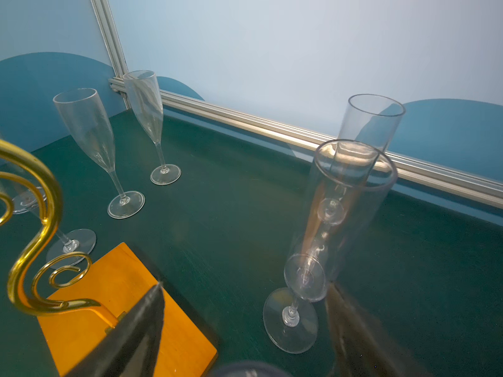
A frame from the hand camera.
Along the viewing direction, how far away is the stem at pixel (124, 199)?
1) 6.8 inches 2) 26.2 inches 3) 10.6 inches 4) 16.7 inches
4)
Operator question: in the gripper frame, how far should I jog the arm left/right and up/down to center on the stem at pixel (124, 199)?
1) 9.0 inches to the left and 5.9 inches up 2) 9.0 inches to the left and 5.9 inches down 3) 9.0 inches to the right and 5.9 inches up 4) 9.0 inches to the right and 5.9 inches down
2)
